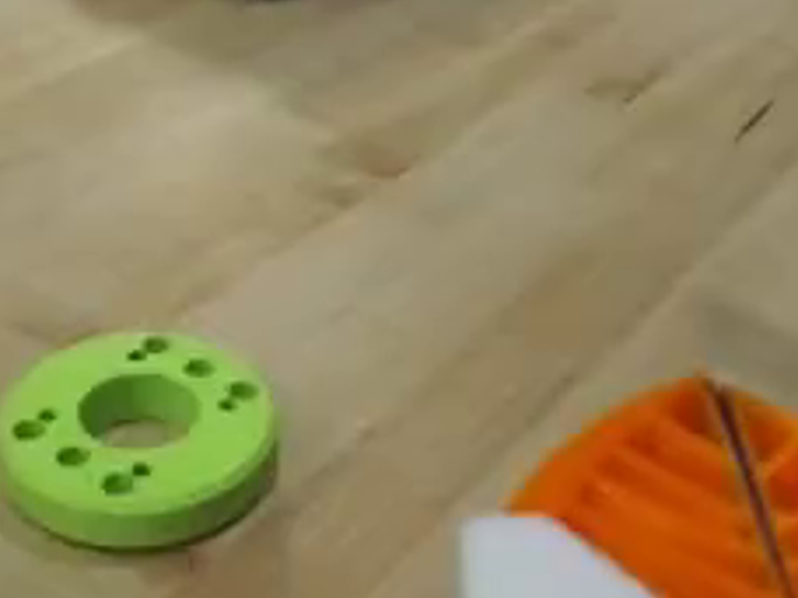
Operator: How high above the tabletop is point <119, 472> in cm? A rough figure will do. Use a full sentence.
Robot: Relative to the tabletop, the height of point <119, 472> is 2 cm.
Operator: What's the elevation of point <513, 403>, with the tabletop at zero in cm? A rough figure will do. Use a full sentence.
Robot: Point <513, 403> is 0 cm above the tabletop.
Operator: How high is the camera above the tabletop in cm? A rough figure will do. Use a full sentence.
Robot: The camera is 29 cm above the tabletop.
